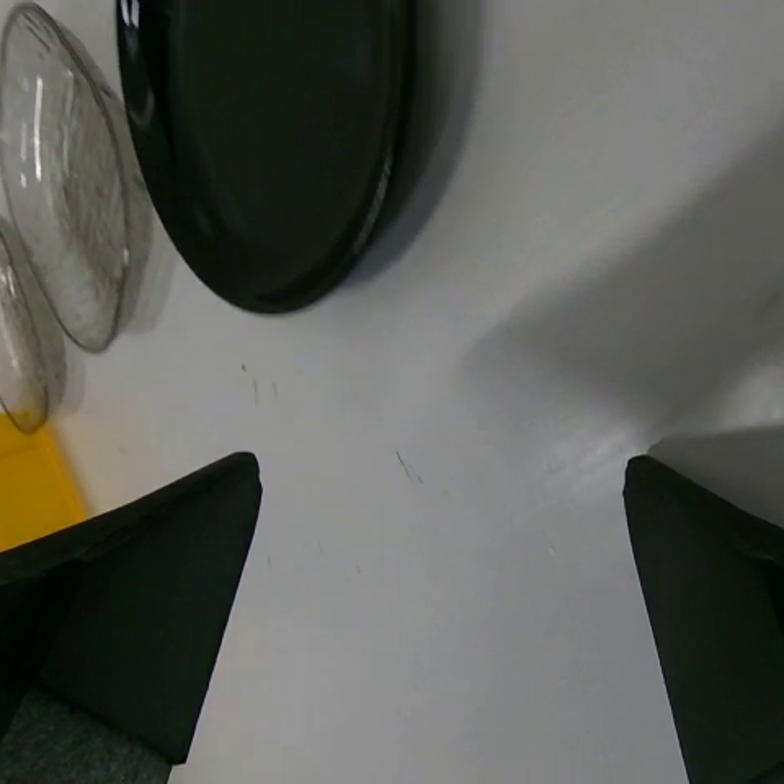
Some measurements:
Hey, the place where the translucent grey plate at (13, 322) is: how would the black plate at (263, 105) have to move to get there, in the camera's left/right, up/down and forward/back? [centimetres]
left: 26.1 centimeters; down: 4.1 centimeters; forward: 25.7 centimeters
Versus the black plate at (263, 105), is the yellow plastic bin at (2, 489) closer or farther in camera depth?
farther
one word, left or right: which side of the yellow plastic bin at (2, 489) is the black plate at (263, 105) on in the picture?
right
